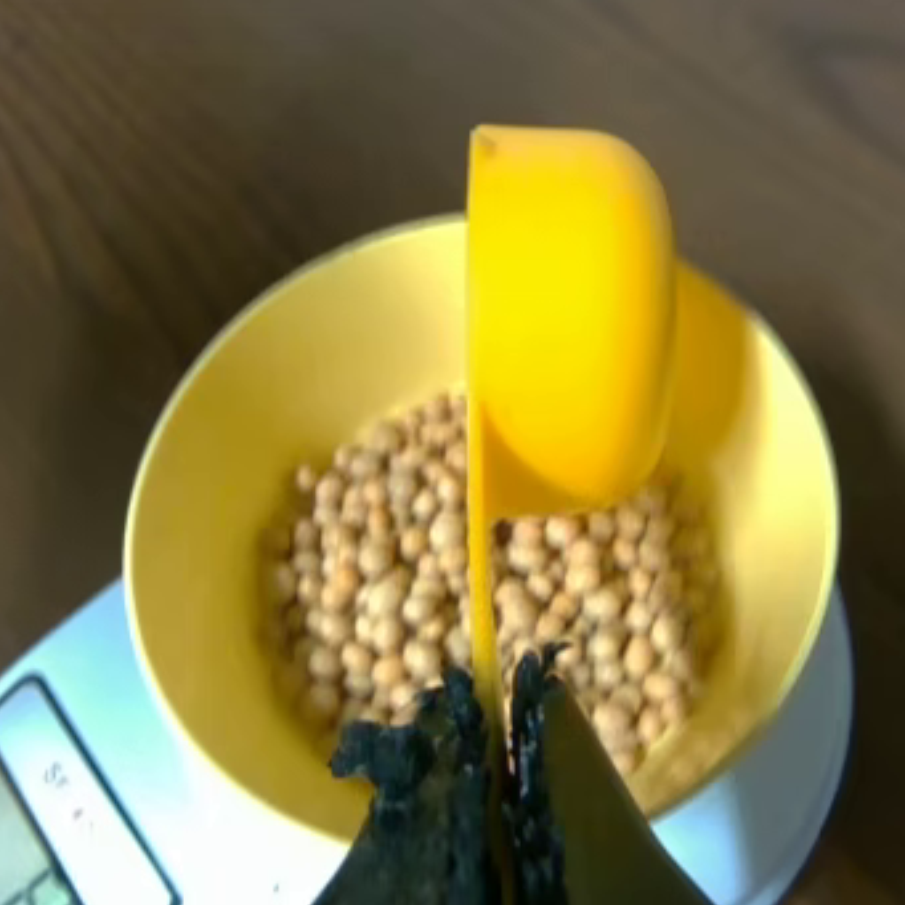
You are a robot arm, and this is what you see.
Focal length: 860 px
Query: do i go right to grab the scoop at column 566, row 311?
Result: Yes
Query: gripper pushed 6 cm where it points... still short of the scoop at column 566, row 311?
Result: No
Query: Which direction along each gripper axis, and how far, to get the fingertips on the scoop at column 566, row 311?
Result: Right by 1.2 cm, up by 4.1 cm, forward by 3.6 cm
